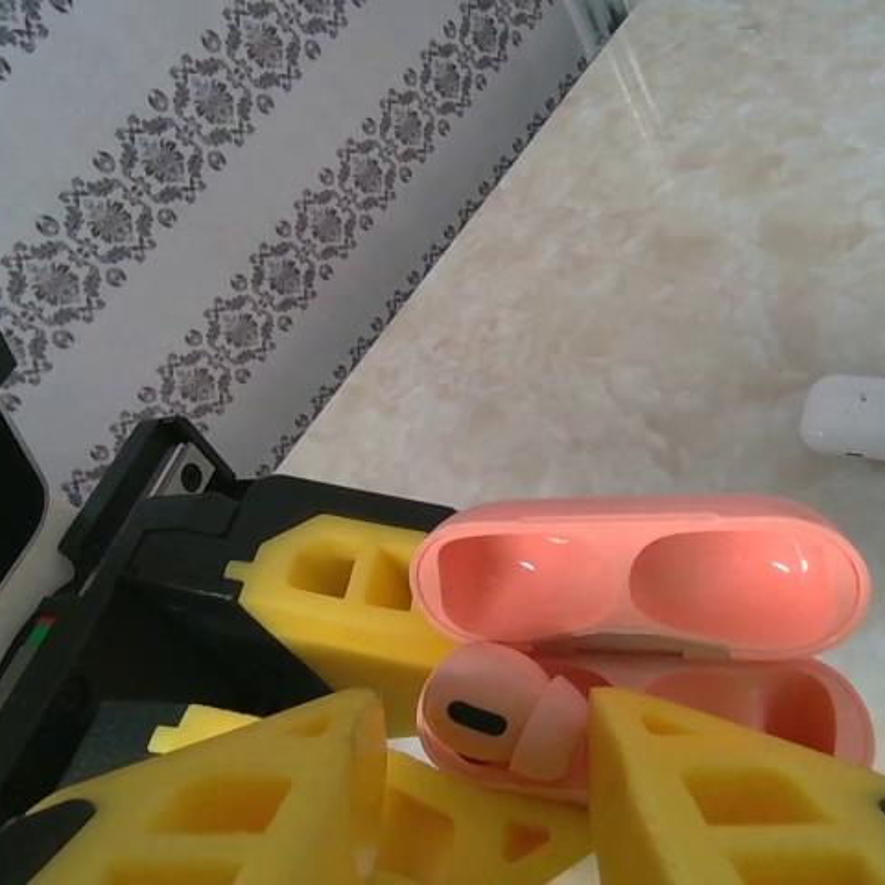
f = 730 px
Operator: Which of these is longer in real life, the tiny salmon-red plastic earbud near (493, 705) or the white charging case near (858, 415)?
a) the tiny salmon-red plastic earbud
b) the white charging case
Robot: b) the white charging case
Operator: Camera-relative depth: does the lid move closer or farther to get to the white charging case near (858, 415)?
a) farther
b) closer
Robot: a) farther
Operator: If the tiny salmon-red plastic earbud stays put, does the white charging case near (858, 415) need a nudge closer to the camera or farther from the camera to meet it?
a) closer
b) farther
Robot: a) closer
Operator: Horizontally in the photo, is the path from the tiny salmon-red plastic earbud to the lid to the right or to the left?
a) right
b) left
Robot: a) right
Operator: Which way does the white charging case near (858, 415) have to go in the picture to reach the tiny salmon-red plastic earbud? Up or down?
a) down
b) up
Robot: a) down
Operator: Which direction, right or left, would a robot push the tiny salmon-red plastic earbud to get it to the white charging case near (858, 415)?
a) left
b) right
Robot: b) right
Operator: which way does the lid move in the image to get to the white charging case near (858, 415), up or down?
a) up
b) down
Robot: a) up
